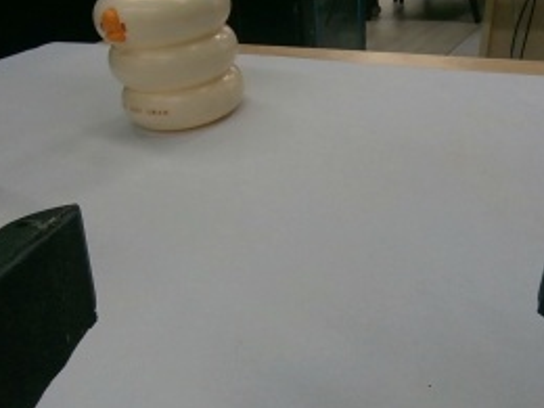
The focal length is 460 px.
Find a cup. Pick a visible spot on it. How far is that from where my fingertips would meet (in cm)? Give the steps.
Where the fingertips would meet: pixel (319, 254), depth ≈ 11.2 cm
Cup: pixel (174, 57), depth ≈ 32.7 cm
Forward = object depth - fingertip depth = 32.7 - 11.2 = 21.5 cm
Right of the fingertips ≈ -8.7 cm
Down from the fingertips ≈ -12.9 cm
Distance = sqrt(forward^2 + right^2 + down^2) = sqrt(21.5^2 + (-8.7)^2 + (-12.9)^2) = 26.5 cm
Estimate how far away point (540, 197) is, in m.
0.233
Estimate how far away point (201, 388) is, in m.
0.168
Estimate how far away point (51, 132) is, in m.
0.394
